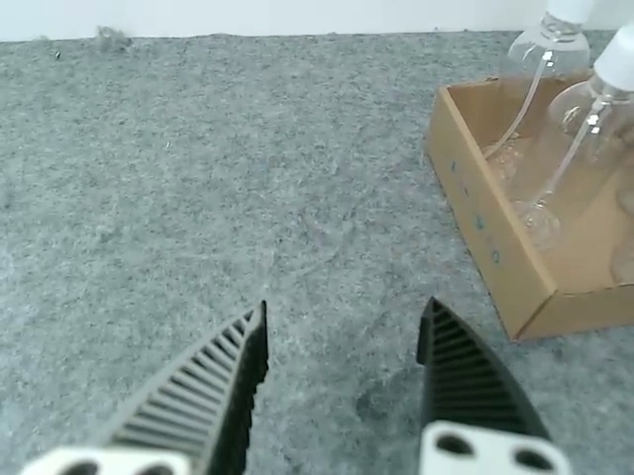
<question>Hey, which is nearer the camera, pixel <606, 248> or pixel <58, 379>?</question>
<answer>pixel <58, 379></answer>
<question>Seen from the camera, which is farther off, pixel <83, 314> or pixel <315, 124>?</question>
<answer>pixel <315, 124></answer>
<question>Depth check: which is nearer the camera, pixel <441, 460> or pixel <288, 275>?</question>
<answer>pixel <441, 460></answer>
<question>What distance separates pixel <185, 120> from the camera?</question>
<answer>approximately 14.2 inches</answer>
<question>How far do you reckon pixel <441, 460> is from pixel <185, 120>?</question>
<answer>approximately 13.3 inches</answer>
